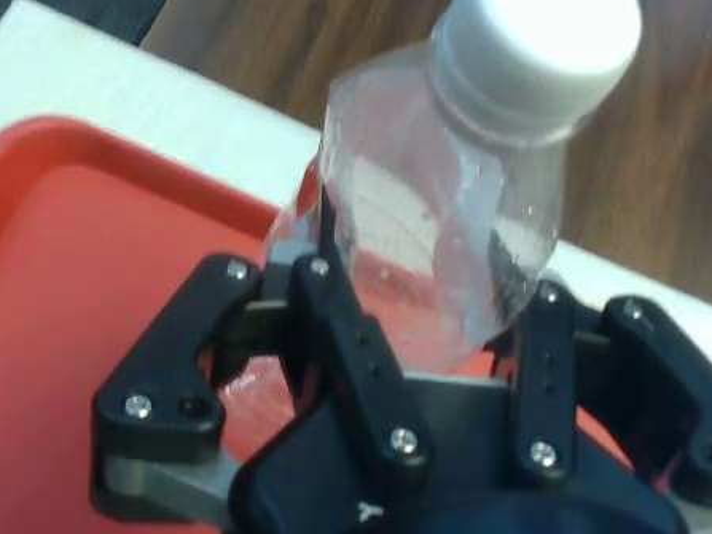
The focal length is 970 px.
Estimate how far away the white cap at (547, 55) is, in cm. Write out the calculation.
Real size ≈ 3.5 cm
Edge pixels: (435, 55), (634, 55)
Apparent size = 634 − 435 = 199 px
Distance = focal length × real size / apparent size = 970 × 3.5 / 199 = 17.1 cm
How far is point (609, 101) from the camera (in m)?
0.504
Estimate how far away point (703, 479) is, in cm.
15.4
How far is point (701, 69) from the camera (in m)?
0.525
